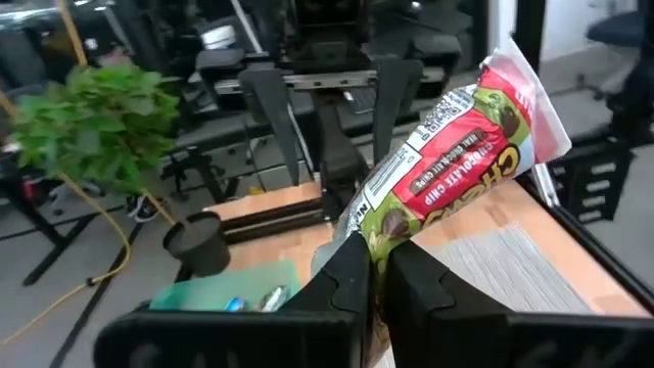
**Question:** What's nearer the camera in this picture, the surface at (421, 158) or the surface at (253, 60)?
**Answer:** Of the surface at (421, 158) and the surface at (253, 60), the camera is closer to the surface at (421, 158).

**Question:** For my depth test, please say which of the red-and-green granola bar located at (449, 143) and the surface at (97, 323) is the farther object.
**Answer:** Ranking the red-and-green granola bar located at (449, 143) and the surface at (97, 323) by depth, the farther comes out as the surface at (97, 323).

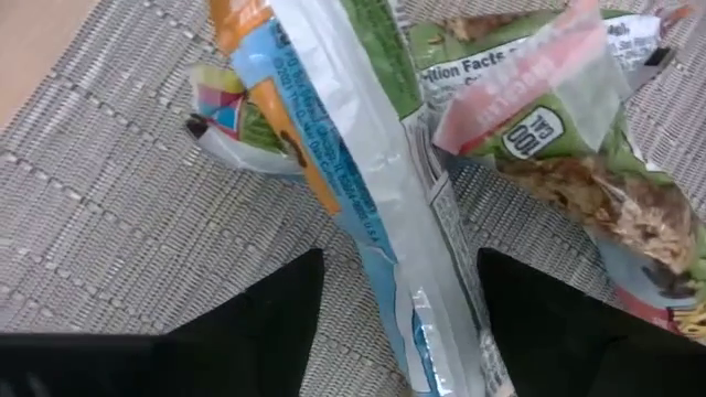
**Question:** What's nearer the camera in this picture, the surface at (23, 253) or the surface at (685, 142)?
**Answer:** Of the surface at (23, 253) and the surface at (685, 142), the camera is closer to the surface at (23, 253).

